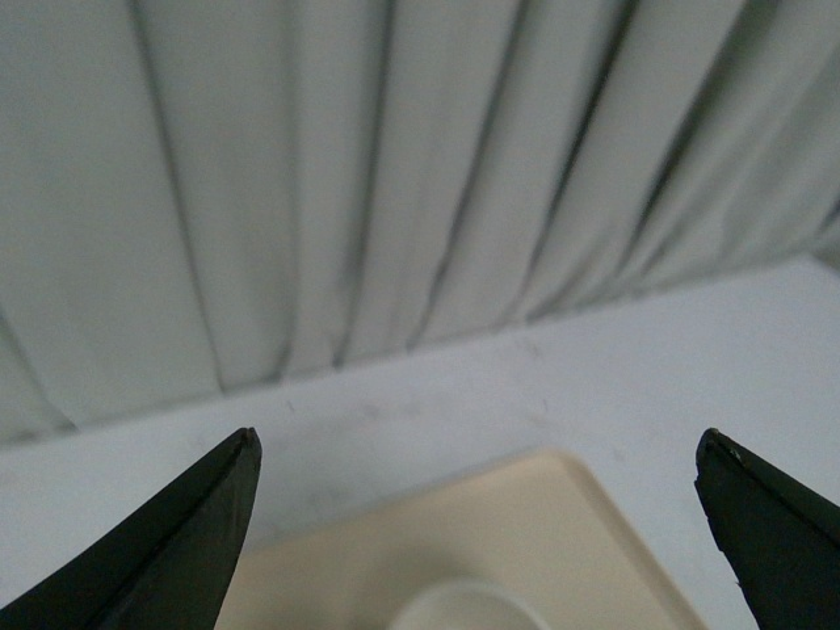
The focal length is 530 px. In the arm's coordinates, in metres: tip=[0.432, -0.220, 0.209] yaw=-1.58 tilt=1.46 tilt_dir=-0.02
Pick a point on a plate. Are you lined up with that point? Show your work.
Plate: at (551, 538)
Going straight down, the gripper lands: below the image
Offset right in the image ≈ 0.125 m
Offset up in the image ≈ 0.147 m
Image right, in the arm's axes = (cos(yaw), sin(yaw)) = (cos(-1.58), sin(-1.58)) = (-0.009, -1.000)
Image up, in the arm's axes = (-sin(yaw), cos(yaw)) = (1.000, -0.009)
Move = offset right × image right + offset up × image up = 0.125 × (-0.009, -1.000) + 0.147 × (1.000, -0.009) = (0.146, -0.126) m
New position = tip + move = (0.432, -0.220) + (0.146, -0.126) = (0.578, -0.346) m
Length of the move = √(0.146² + (-0.126)²) = 0.193 m
Lined up (within 0.02 m)? 0.193 ≥ 0.02, so no
